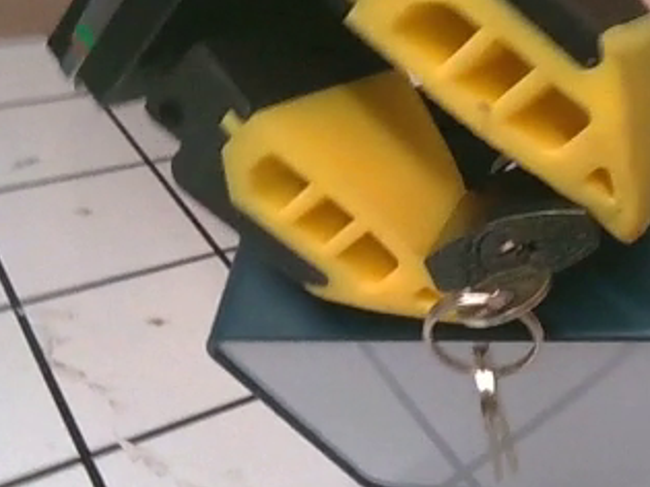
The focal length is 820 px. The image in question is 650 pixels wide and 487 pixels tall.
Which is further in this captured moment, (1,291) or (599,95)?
(1,291)

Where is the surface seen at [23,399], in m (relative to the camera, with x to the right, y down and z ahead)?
(-0.119, 0.062, 0.332)

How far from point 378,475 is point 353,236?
147 mm

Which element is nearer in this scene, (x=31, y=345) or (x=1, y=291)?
(x=31, y=345)

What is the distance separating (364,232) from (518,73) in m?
0.042

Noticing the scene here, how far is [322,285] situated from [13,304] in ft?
0.843

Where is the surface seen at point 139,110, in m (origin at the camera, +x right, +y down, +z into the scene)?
(-0.120, -0.087, 0.545)

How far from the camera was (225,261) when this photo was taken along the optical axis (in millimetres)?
419

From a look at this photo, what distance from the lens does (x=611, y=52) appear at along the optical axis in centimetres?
12.0

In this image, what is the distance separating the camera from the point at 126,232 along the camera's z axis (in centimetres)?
43.2

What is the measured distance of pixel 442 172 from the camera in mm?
163

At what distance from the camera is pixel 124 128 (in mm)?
525

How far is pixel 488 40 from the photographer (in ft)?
0.409

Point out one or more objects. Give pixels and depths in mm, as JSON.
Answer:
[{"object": "padlock", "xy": [539, 242], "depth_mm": 140}]

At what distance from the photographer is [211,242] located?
0.432 m

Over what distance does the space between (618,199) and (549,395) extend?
0.069 metres

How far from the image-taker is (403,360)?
0.616 ft

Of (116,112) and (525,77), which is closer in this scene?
(525,77)
